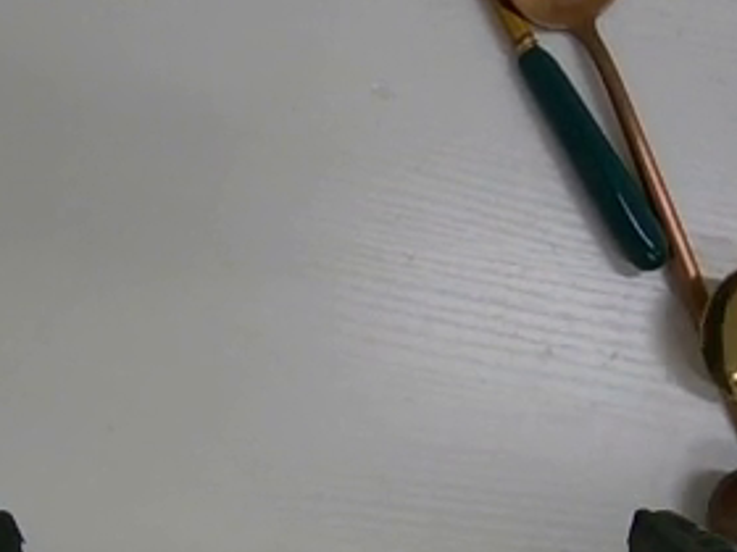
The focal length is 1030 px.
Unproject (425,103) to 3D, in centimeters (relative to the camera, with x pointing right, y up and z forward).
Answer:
(1.8, 5.5, 34.6)

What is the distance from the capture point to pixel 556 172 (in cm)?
35.0

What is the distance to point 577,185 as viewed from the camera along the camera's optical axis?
1.149 feet

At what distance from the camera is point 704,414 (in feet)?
1.137

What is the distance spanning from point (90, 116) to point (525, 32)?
14.1 cm

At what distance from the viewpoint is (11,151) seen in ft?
1.062

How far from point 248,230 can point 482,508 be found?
117 mm

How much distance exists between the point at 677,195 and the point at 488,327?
80mm

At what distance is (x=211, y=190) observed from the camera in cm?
33.1

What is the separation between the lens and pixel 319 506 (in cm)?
32.3

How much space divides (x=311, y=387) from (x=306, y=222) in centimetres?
5.3

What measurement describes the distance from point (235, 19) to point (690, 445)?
0.204 metres

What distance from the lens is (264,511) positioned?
12.60 inches

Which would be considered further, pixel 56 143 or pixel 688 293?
pixel 688 293

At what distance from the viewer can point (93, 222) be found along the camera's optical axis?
32.4cm

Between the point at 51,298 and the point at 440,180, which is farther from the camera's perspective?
the point at 440,180

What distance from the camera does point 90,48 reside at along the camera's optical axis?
332 millimetres

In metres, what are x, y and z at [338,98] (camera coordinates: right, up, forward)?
(-0.010, 0.056, 0.342)

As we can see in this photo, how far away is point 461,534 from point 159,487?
9.8 centimetres

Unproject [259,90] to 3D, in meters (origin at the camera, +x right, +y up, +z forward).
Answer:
(-0.035, 0.058, 0.338)

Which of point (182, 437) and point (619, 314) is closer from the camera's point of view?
point (182, 437)
